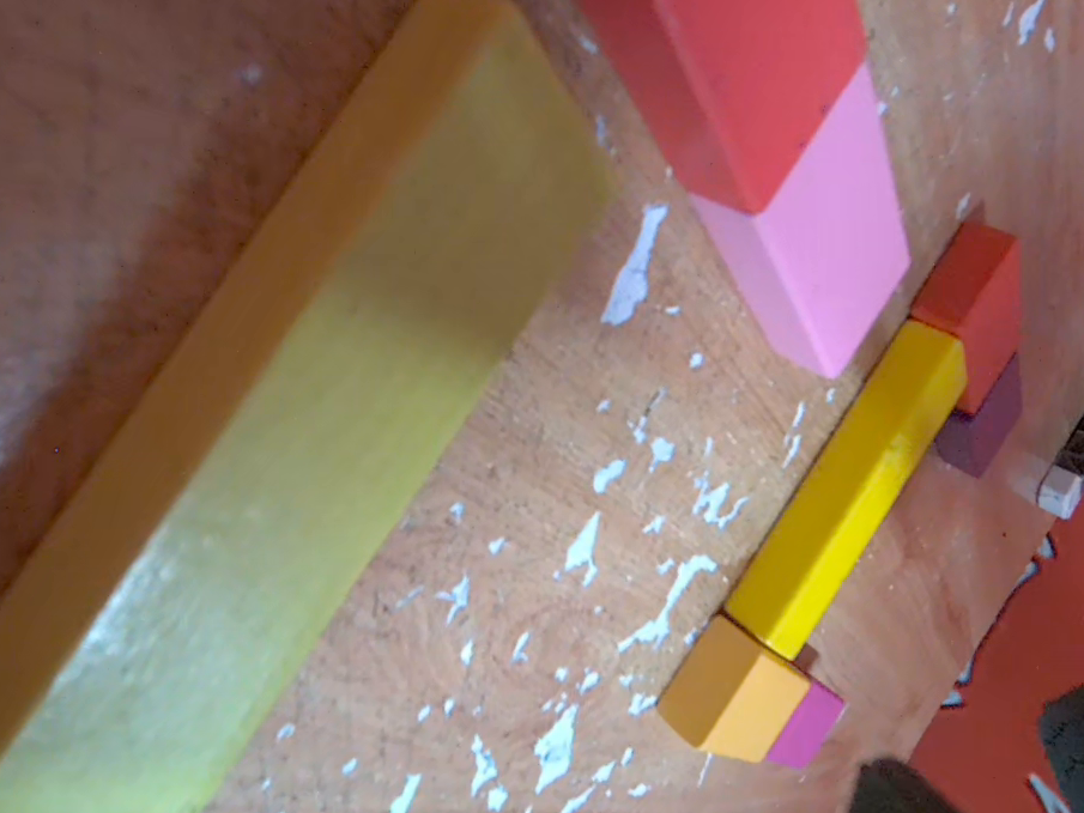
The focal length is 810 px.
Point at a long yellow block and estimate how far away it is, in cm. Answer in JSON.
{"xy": [270, 443], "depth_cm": 7.8}
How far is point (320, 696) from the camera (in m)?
0.120
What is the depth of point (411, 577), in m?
0.122
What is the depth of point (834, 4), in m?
0.112
